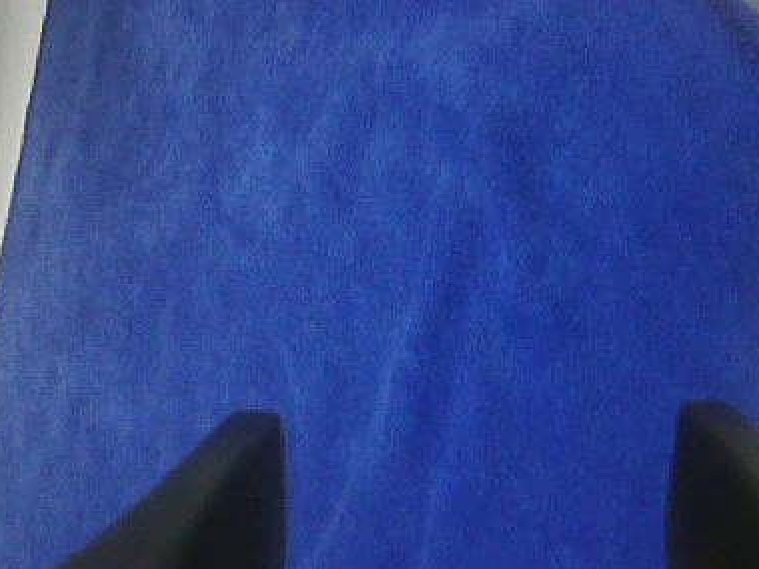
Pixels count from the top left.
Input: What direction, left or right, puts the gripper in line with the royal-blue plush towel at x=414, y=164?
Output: Left, judging by the image.
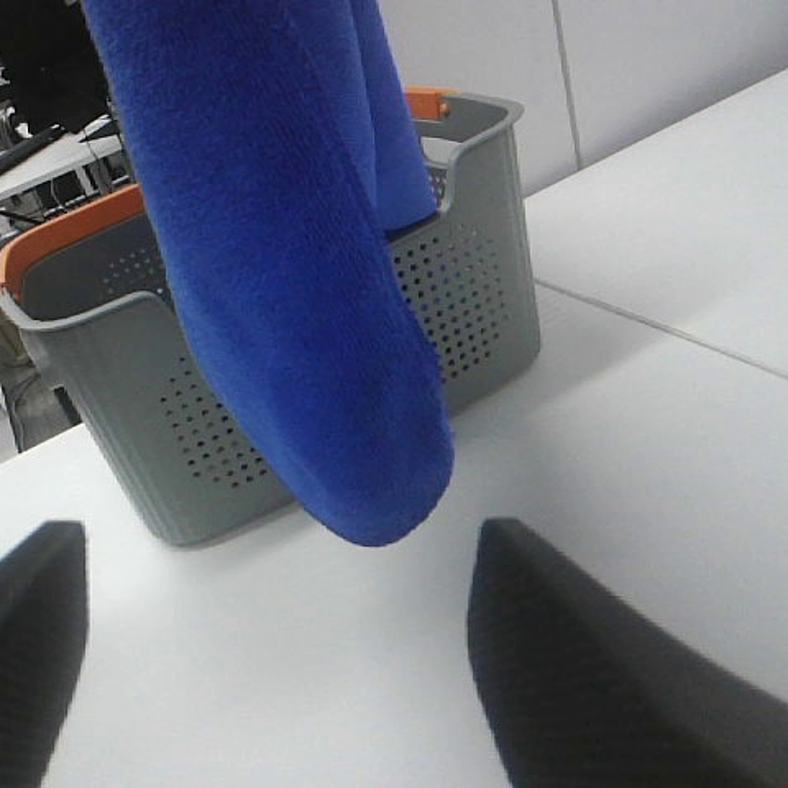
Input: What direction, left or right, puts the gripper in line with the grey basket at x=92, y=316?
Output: Left, judging by the image.
